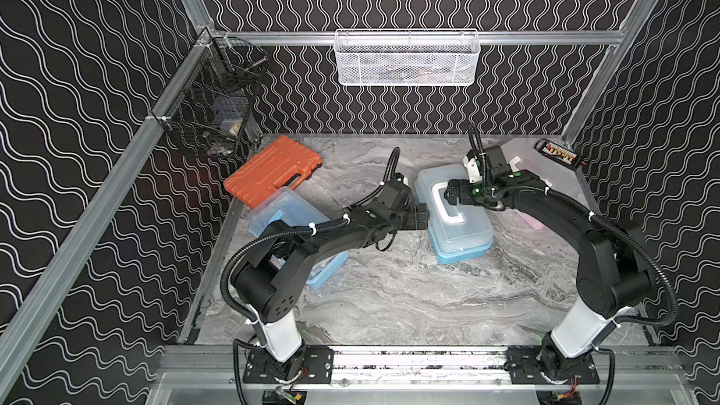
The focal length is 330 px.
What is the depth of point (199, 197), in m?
0.92
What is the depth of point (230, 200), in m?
1.09
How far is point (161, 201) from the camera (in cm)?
77.0
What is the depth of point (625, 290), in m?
0.48
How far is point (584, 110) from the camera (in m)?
1.13
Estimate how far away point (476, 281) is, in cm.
88.6
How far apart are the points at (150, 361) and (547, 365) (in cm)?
86.7
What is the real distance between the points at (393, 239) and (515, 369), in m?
0.40
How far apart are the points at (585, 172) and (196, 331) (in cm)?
128.3
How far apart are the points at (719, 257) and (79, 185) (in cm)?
120.4
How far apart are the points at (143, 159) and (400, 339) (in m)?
0.69
